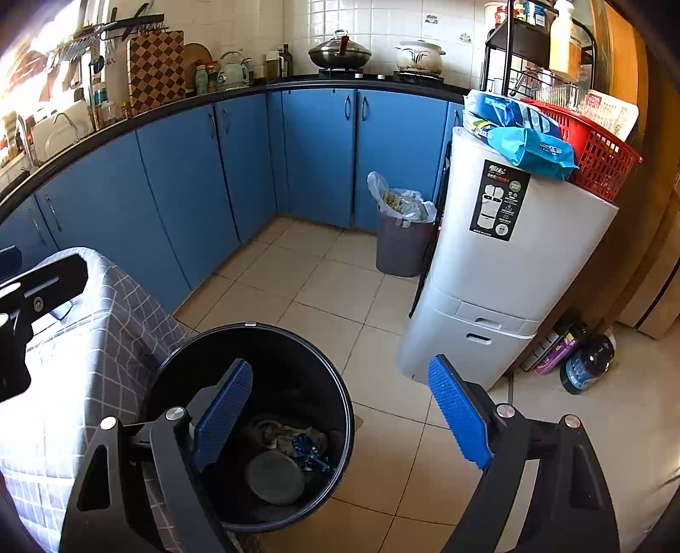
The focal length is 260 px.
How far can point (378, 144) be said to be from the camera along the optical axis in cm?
100.4

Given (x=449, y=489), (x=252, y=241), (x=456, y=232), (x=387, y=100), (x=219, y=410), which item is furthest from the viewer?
(x=252, y=241)

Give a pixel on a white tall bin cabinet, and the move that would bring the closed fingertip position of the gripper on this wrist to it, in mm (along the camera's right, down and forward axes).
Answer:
(502, 272), offset (317, -67, 313)

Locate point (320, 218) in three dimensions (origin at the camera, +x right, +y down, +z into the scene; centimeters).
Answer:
(-10.6, -38.3, 138.5)

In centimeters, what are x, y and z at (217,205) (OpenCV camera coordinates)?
(-52.6, -35.8, 99.7)

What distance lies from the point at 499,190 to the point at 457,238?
134mm

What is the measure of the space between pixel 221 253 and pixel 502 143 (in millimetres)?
1153

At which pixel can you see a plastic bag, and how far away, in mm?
(418, 210), 946 mm

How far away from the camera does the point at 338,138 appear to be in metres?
1.042

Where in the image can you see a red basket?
[595, 145]

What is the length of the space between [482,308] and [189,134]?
3.517 feet

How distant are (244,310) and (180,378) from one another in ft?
2.491

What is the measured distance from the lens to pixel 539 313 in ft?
1.517

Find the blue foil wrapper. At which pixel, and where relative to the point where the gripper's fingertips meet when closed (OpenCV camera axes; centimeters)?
(313, 453), offset (-4.4, 22.3, 22.1)

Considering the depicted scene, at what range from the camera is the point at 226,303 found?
1.013m

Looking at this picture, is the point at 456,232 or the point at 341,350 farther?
the point at 341,350

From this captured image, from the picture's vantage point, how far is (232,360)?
302 millimetres

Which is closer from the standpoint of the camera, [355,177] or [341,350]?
[341,350]

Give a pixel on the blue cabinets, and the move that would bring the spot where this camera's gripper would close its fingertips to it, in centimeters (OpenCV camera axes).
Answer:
(191, 179), offset (-56.4, -45.1, 68.4)

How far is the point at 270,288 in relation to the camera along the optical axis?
1.081 meters

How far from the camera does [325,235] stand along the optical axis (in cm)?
136.1

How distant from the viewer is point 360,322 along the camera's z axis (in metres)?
0.971
